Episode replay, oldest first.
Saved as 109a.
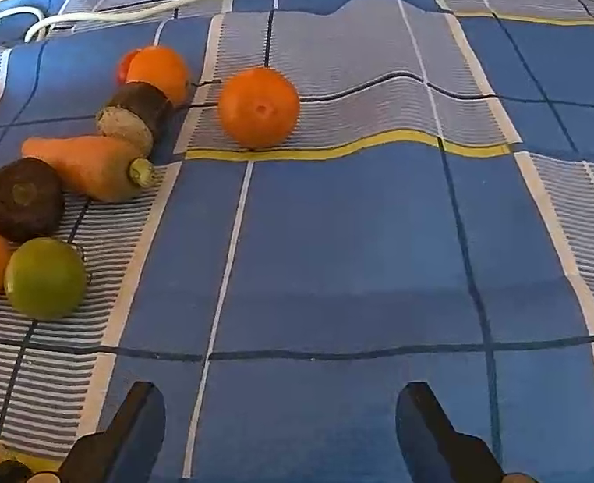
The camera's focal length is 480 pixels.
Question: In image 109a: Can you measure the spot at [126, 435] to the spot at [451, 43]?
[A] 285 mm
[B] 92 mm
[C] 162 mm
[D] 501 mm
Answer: [A] 285 mm

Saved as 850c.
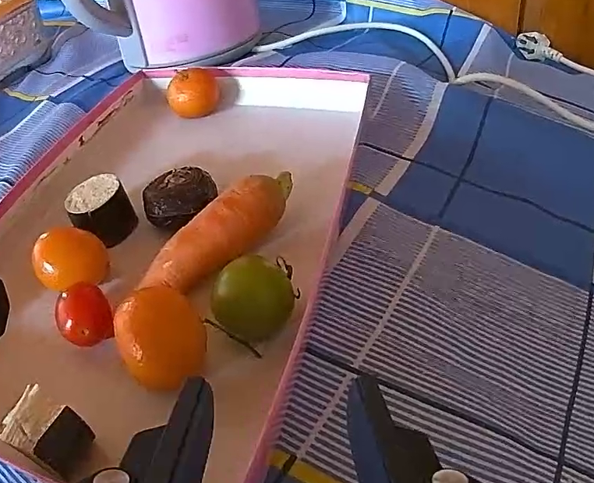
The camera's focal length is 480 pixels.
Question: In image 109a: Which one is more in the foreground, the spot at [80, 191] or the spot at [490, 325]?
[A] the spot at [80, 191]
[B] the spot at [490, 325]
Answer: [B] the spot at [490, 325]

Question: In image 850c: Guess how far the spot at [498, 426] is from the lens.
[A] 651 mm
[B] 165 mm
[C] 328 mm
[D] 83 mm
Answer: [B] 165 mm

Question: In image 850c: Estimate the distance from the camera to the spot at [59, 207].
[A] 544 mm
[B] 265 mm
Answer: [B] 265 mm

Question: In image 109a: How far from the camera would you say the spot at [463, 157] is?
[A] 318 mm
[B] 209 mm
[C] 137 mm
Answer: [B] 209 mm

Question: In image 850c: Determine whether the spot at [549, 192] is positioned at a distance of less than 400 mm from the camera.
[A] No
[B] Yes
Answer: [B] Yes

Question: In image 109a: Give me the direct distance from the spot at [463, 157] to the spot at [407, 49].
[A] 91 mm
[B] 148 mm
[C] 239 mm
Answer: [A] 91 mm

